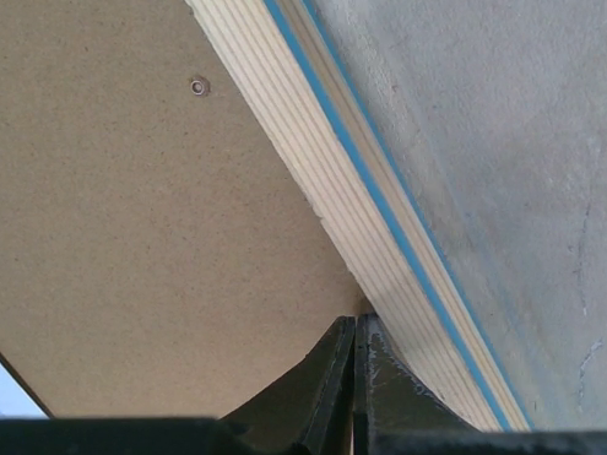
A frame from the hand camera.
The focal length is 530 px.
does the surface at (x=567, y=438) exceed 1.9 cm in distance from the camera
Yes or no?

Yes.

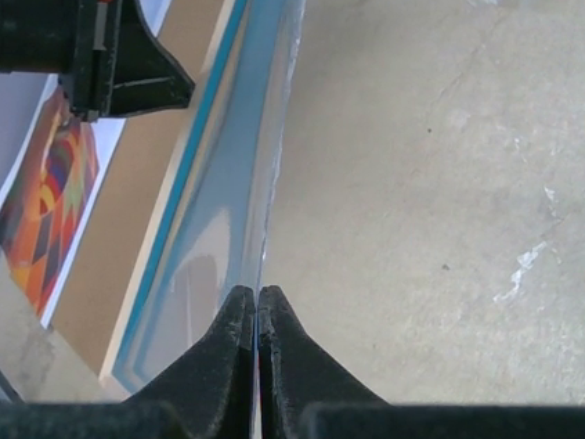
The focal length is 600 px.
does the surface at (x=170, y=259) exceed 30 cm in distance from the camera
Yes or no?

Yes.

